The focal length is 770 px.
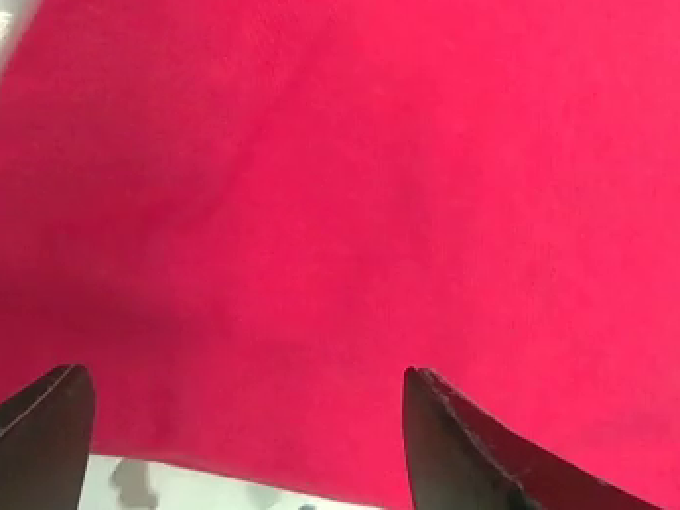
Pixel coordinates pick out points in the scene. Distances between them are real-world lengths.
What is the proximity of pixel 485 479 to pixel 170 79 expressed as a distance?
0.137 metres

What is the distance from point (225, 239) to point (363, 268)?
0.047 metres

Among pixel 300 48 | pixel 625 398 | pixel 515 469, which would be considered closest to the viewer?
pixel 515 469

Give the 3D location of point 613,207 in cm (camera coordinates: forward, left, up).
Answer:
(28.4, -9.8, 1.7)

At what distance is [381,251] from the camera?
23.7 centimetres

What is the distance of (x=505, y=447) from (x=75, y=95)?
0.435 ft

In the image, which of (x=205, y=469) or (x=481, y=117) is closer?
(x=205, y=469)

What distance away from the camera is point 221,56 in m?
0.199

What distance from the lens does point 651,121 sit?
0.286 m

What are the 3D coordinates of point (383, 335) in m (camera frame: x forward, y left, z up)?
(0.244, -0.013, -0.025)

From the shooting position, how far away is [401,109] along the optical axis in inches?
9.05

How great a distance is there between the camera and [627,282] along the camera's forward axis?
292mm

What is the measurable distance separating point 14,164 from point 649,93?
21.9 centimetres

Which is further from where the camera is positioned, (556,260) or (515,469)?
(556,260)

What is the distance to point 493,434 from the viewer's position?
0.358ft

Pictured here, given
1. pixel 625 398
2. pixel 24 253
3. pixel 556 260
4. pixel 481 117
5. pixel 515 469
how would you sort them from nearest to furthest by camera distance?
1. pixel 515 469
2. pixel 24 253
3. pixel 481 117
4. pixel 556 260
5. pixel 625 398

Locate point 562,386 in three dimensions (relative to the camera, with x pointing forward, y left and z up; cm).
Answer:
(28.4, -8.0, -4.8)

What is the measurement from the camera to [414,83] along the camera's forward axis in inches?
9.06

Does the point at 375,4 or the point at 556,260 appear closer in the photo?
the point at 375,4

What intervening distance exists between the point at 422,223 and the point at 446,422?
134 mm

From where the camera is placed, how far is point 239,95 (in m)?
0.204

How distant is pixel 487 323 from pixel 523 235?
0.032 meters

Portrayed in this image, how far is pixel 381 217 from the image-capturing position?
23.5 cm
